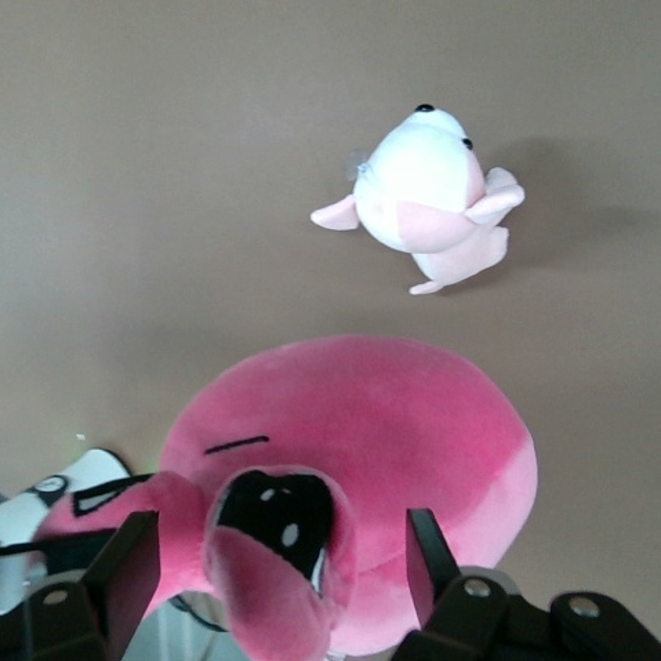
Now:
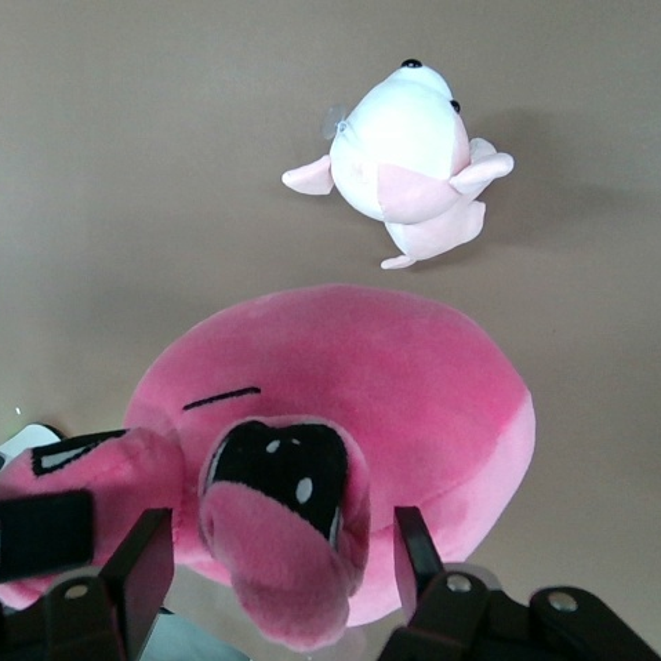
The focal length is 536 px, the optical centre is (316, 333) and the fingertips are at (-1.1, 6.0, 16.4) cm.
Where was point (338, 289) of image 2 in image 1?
[348, 340]
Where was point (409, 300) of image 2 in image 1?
[413, 349]
